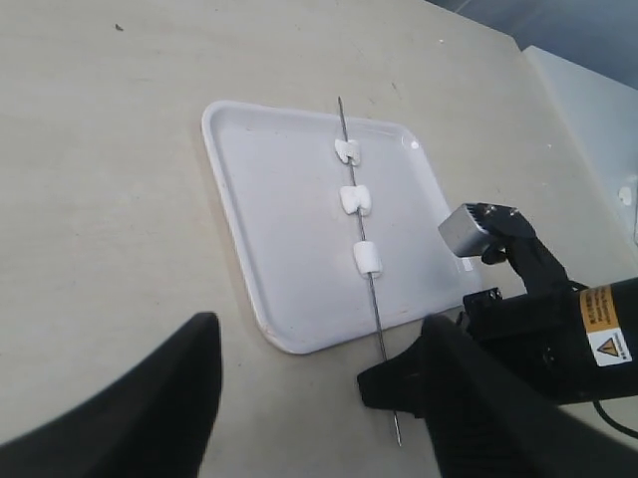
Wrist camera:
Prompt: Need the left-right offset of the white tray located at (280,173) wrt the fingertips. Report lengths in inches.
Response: 1.2 in left

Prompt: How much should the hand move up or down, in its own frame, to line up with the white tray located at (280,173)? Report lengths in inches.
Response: 1.2 in down

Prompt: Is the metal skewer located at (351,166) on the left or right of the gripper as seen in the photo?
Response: right

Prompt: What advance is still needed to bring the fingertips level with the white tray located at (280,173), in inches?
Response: approx. 10.6 in

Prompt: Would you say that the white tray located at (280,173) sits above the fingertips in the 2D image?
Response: yes

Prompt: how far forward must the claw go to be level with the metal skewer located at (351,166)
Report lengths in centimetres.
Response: approx. 33.0 cm

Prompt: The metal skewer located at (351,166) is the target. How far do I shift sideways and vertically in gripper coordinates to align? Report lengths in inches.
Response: 1.1 in right, 1.6 in down

